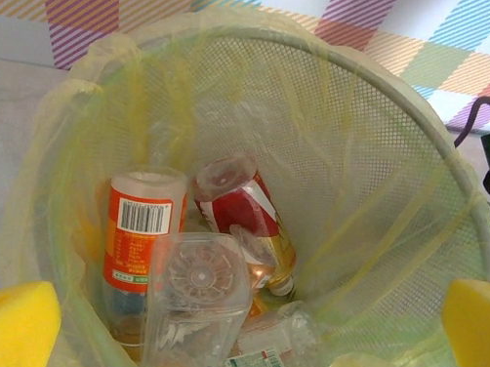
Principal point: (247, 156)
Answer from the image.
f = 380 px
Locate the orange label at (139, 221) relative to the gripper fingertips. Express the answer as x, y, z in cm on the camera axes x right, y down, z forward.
(-7.7, 1.0, 17.7)
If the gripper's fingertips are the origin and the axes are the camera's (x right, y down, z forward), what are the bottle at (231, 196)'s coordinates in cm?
(-1.5, 0.1, 25.4)
